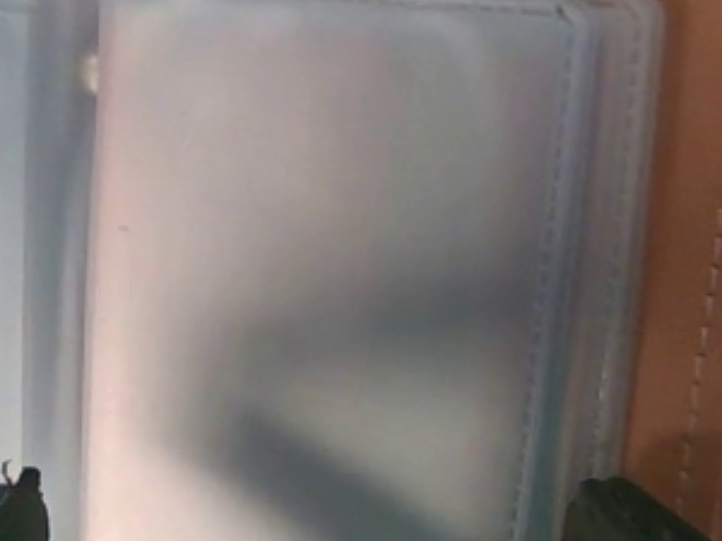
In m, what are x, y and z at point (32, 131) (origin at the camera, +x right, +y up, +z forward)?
(-0.040, 0.017, 0.110)

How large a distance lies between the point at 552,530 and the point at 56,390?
6.2 centimetres

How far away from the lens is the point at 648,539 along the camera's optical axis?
0.262ft

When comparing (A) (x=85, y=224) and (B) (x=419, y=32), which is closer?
(B) (x=419, y=32)

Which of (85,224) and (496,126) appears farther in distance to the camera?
(85,224)

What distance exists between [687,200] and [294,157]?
0.039 meters

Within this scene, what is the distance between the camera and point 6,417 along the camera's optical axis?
0.119 metres

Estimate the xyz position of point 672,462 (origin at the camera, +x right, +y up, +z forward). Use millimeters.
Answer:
(30, -19, 96)

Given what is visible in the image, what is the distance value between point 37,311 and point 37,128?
0.023 metres

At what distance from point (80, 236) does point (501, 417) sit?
0.054 meters

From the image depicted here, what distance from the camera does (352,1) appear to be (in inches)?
3.67

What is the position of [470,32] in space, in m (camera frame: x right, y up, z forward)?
(0.010, 0.023, 0.090)

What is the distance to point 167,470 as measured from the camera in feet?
0.365

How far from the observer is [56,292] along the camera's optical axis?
115 mm

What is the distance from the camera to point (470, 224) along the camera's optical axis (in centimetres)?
9.4

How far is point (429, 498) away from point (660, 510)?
0.025 metres

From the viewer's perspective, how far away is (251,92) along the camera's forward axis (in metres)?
0.098

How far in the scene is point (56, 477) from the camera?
12.0 cm

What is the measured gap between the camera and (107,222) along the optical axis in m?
0.108

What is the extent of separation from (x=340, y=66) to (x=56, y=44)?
0.120 feet
